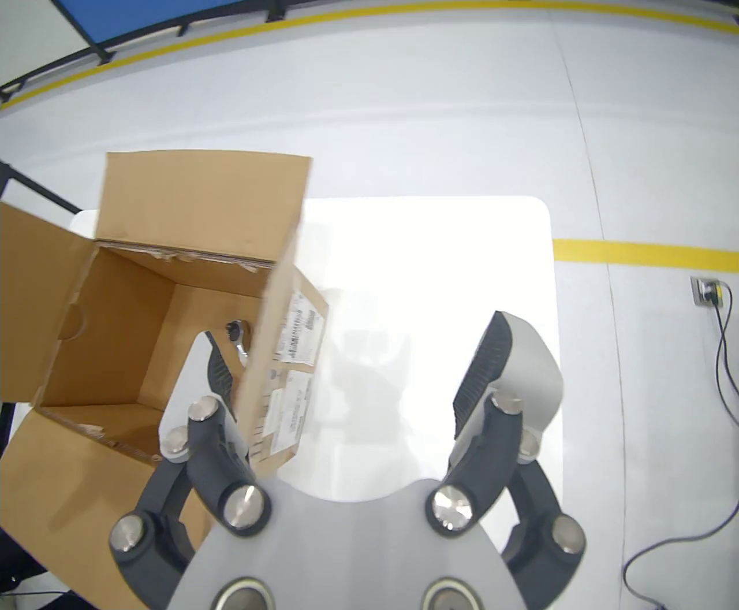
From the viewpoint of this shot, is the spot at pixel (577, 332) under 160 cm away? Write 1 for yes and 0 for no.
1
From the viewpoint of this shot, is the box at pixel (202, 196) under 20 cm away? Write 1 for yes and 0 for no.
0
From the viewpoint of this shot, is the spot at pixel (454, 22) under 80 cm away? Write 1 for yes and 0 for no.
0
